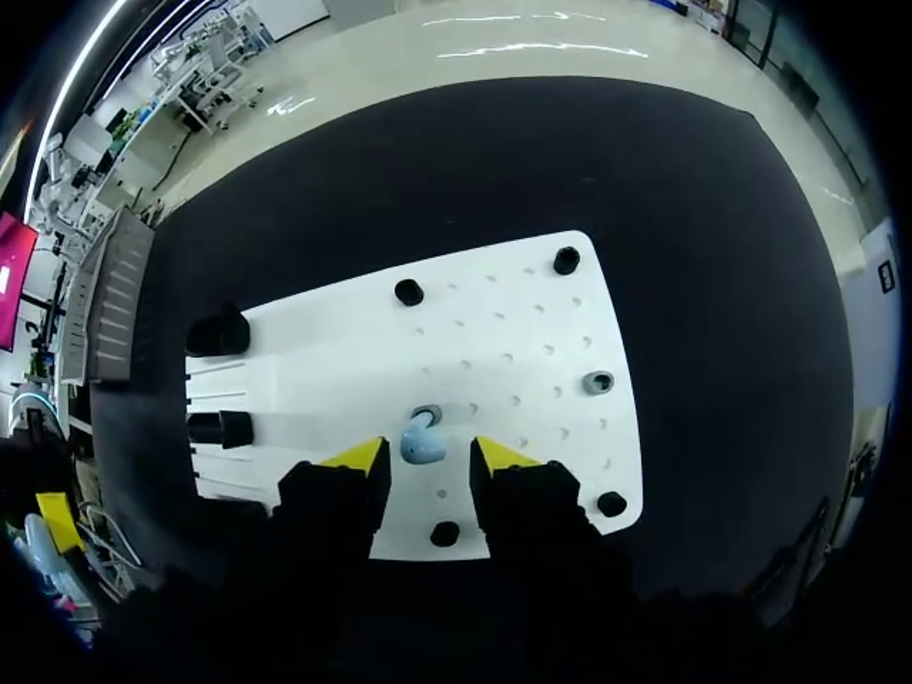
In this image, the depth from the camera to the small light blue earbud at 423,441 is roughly 11 centimetres.
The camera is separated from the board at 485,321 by 15 centimetres.
